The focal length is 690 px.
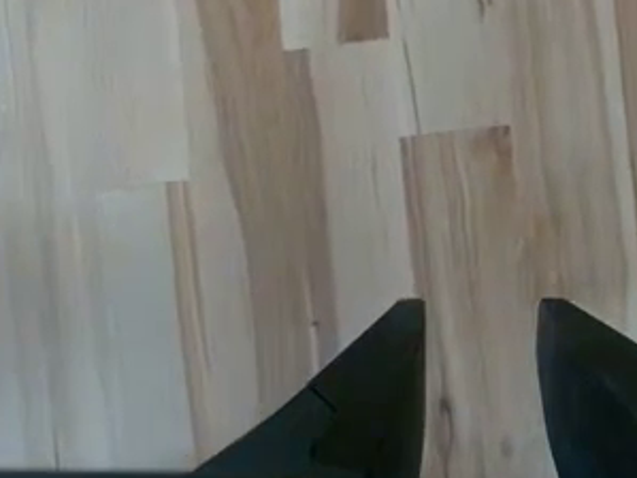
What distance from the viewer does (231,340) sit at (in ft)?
0.970

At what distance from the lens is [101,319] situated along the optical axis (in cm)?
31.2

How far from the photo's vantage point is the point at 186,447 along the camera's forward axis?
30.3cm

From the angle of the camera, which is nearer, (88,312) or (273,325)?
(273,325)

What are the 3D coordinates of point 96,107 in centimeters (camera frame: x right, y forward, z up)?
(-9.2, 30.8, 5.6)

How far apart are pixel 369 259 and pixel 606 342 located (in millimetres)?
194

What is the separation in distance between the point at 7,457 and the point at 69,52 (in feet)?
0.583

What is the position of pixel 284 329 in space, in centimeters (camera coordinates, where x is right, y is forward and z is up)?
(-1.3, 28.9, -3.7)

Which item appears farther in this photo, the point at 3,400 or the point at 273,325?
the point at 3,400

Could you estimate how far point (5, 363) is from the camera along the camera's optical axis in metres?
0.325

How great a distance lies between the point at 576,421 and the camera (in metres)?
0.086

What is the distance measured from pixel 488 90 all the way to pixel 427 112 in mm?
26

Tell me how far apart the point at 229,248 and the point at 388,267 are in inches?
2.64

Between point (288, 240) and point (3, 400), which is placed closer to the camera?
point (288, 240)

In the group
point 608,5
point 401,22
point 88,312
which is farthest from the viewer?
point 88,312

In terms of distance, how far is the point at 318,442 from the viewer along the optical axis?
6.4cm

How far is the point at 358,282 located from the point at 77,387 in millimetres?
132

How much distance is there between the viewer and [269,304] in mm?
290

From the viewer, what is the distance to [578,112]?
0.826ft

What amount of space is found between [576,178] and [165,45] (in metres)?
0.177

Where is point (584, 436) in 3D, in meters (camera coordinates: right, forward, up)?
(0.034, 0.084, -0.025)

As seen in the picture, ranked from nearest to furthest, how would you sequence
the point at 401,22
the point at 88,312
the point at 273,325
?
the point at 401,22
the point at 273,325
the point at 88,312

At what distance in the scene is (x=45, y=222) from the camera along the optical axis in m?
0.317
